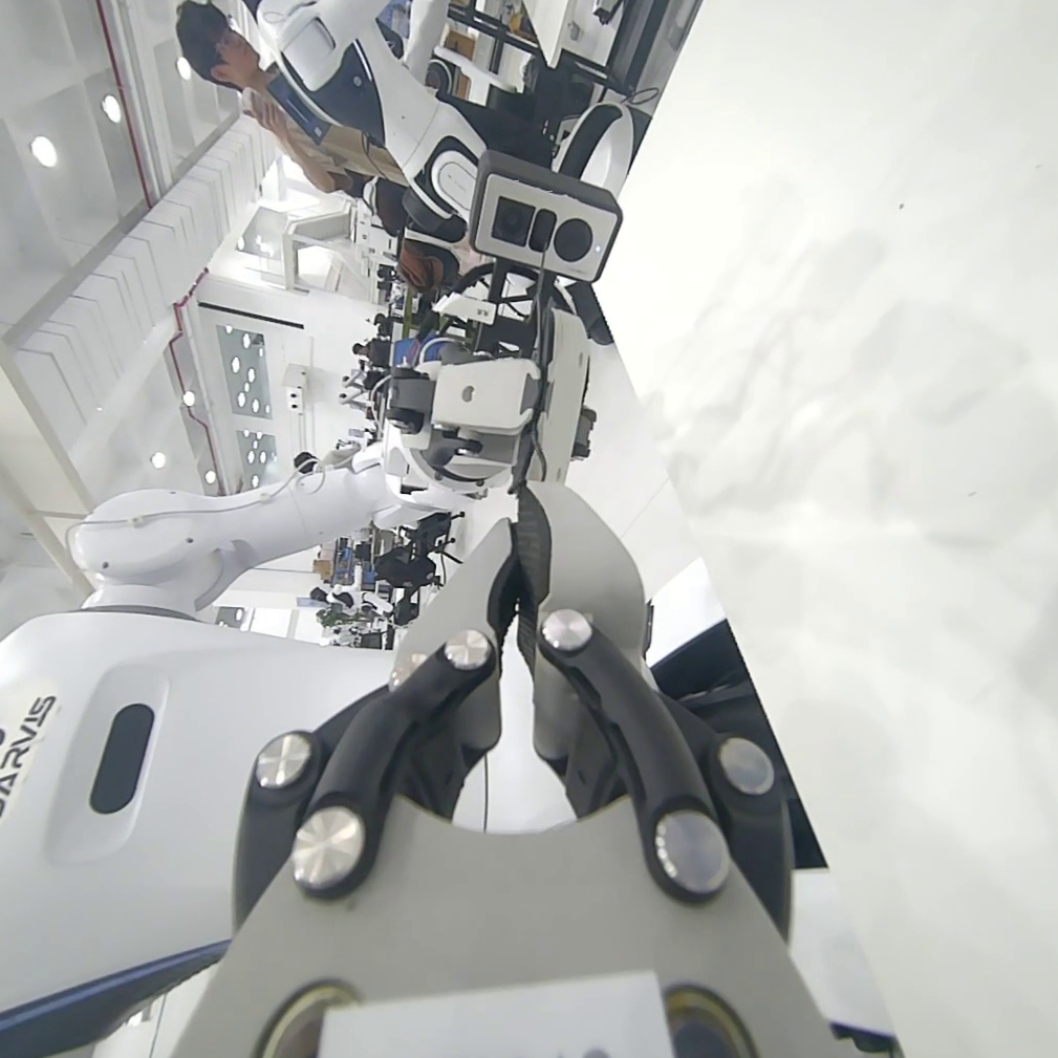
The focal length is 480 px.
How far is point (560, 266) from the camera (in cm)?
22.4
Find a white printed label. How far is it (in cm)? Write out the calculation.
Location: (590, 1040)
Opposite edges: (321, 1038), (669, 1038)
Size in pixels = 669 - 321 = 348 px
Actual size ~ 3.2 cm
Distance = focal length * actual size / size in pixels = 480 * 3.2 / 348 = 4.4 cm
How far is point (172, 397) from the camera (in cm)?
534.8
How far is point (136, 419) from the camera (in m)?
5.021
